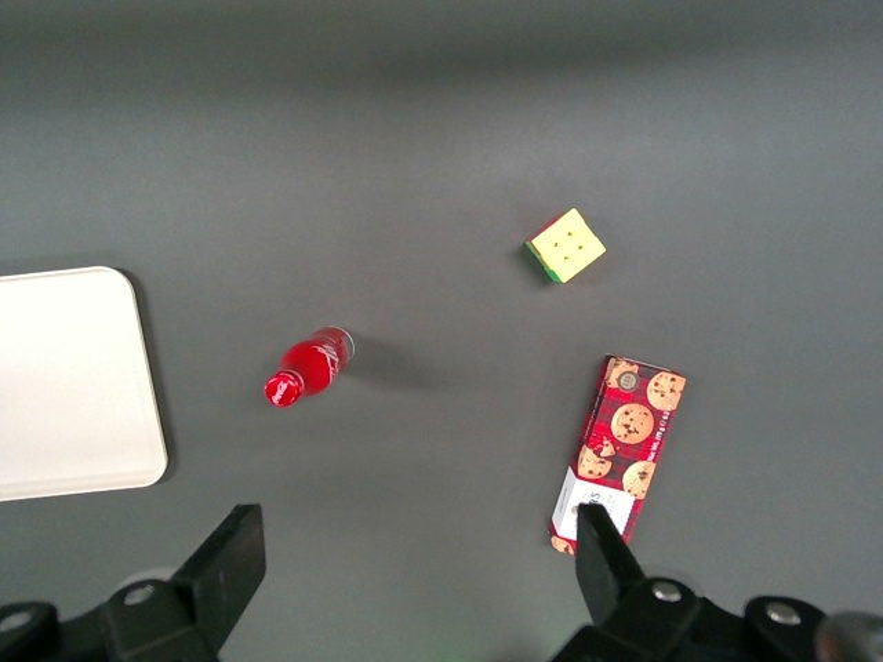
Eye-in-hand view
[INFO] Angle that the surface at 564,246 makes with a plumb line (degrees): 89 deg
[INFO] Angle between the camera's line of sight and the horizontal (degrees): 81 deg
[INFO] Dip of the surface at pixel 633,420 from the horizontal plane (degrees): 1 deg
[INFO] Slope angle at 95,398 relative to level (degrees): 0 deg
